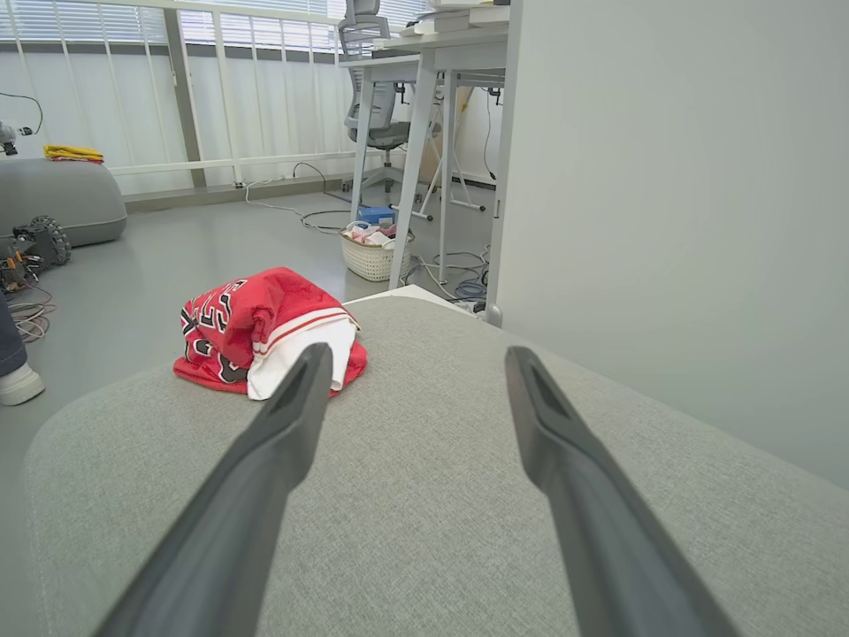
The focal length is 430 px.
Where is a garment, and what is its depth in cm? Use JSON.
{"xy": [264, 315], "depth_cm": 38.9}
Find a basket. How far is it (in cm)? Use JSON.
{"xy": [366, 257], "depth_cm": 159.4}
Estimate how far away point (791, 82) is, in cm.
42.0
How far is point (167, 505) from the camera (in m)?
0.320
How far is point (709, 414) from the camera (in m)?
0.582
